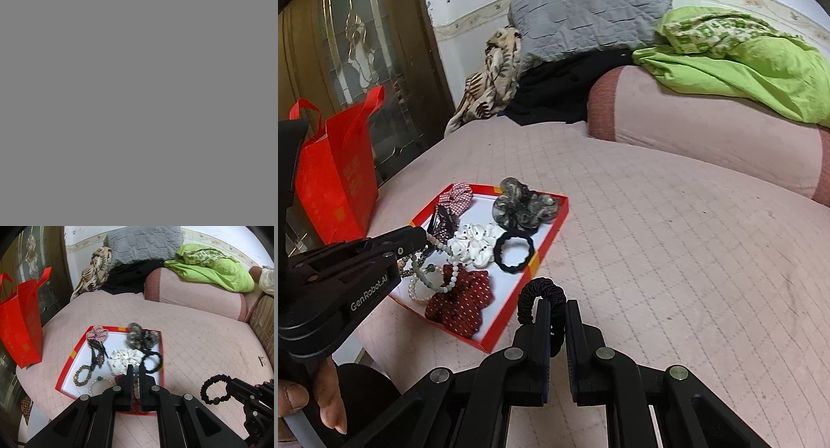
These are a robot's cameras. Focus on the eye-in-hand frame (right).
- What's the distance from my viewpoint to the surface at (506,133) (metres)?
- 0.702 metres
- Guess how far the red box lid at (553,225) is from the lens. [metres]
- 0.337 metres
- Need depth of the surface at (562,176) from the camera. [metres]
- 0.491 metres
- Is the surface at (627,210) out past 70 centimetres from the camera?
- nope
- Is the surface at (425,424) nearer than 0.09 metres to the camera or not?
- yep
